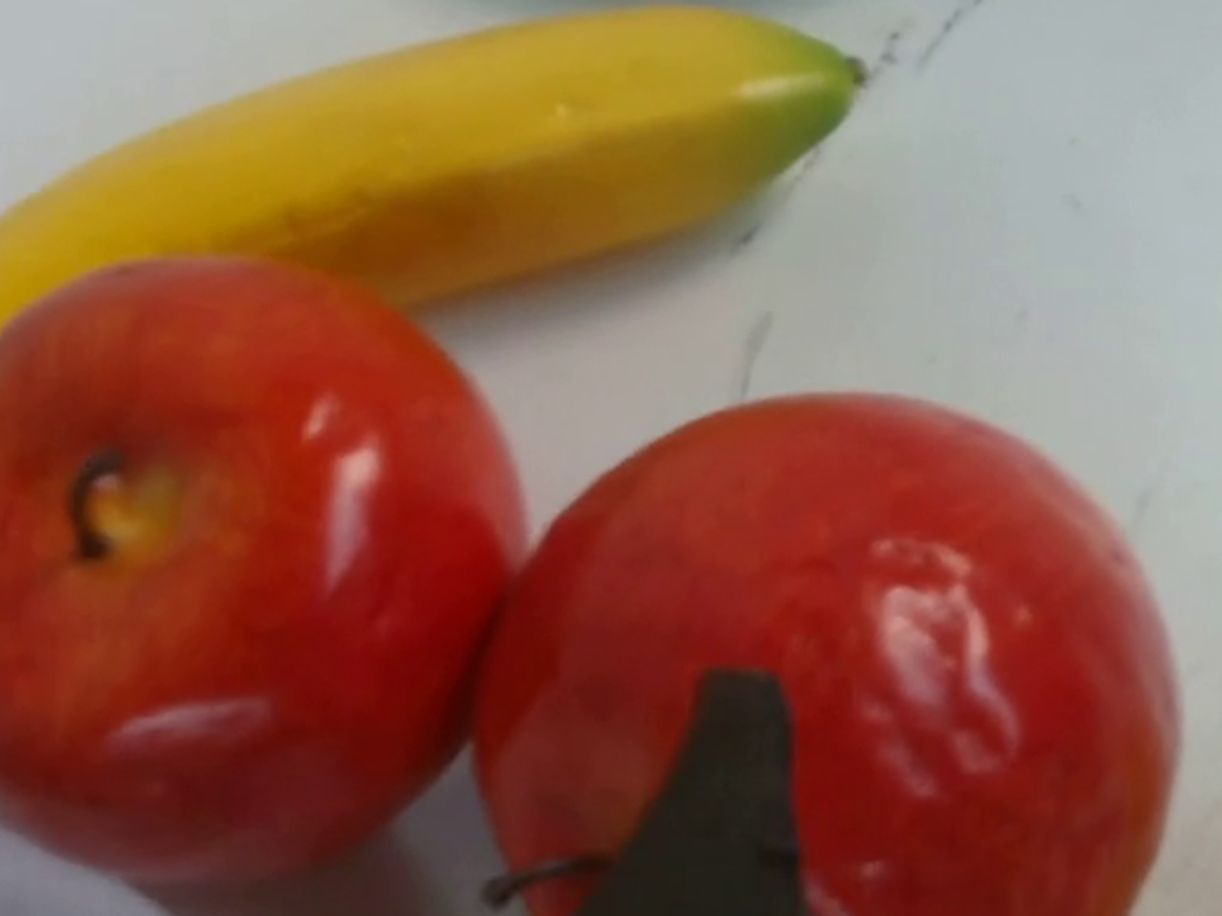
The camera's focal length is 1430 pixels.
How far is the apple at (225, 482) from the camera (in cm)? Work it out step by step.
Actual size ~ 7.8 cm
Edges: (225, 257), (225, 879)
Apparent size = 879 - 257 = 622 px
Depth = focal length * actual size / apparent size = 1430 * 7.8 / 622 = 17.9 cm
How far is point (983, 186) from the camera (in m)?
0.24
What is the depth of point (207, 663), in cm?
16.2
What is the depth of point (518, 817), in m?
0.16
